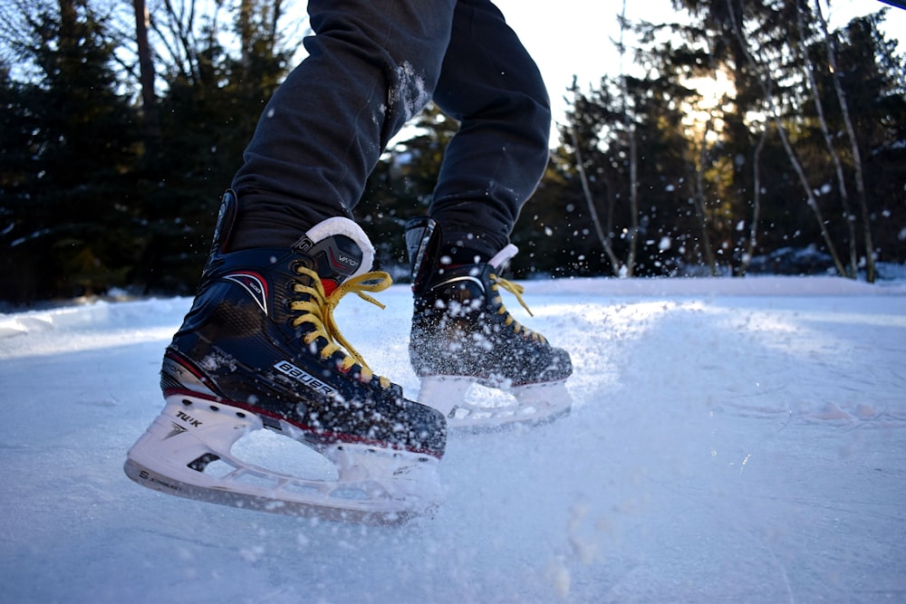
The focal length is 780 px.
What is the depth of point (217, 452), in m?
0.640
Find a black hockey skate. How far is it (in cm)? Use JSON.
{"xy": [288, 389], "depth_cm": 66.3}
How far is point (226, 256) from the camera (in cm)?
69.9
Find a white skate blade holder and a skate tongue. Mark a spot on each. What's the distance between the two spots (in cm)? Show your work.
White skate blade holder: pixel (244, 484), depth ≈ 61.5 cm
Skate tongue: pixel (337, 251), depth ≈ 72.5 cm
Offset across the image ≈ 19.9 cm
Depth offset = 72.5 - 61.5 = 11.0 cm
Straight-line distance = sqrt(offset across the image^2 + depth offset^2) = sqrt(19.9^2 + 11.0^2) = 22.7 cm
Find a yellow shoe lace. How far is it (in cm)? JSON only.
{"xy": [325, 315], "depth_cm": 73.2}
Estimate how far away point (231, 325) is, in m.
0.672
